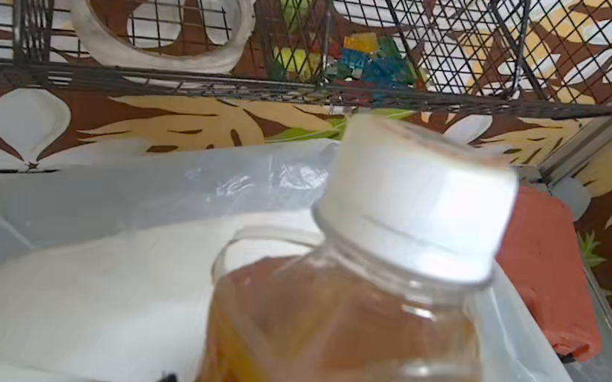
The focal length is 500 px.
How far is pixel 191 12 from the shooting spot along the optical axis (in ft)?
1.268

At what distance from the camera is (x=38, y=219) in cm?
17.5

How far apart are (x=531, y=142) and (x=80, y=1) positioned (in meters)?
0.660

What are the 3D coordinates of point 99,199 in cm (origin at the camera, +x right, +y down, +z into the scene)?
(-7.6, 0.2, 18.5)

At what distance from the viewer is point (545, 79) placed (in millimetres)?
588

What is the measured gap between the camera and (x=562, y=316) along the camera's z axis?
0.556 metres

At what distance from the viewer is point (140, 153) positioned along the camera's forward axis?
1.721 feet

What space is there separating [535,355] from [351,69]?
17.3 cm

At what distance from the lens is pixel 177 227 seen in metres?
0.211

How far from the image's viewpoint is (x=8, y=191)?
173 mm

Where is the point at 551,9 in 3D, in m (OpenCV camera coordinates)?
(0.246, -0.172, 0.480)

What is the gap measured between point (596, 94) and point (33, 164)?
680 mm

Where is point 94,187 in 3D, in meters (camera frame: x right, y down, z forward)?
(-0.078, -0.002, 0.185)

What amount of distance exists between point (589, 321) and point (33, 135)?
0.608m

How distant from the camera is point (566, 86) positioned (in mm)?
608

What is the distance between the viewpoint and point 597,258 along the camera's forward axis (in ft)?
2.470

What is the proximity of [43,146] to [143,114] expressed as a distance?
0.334ft
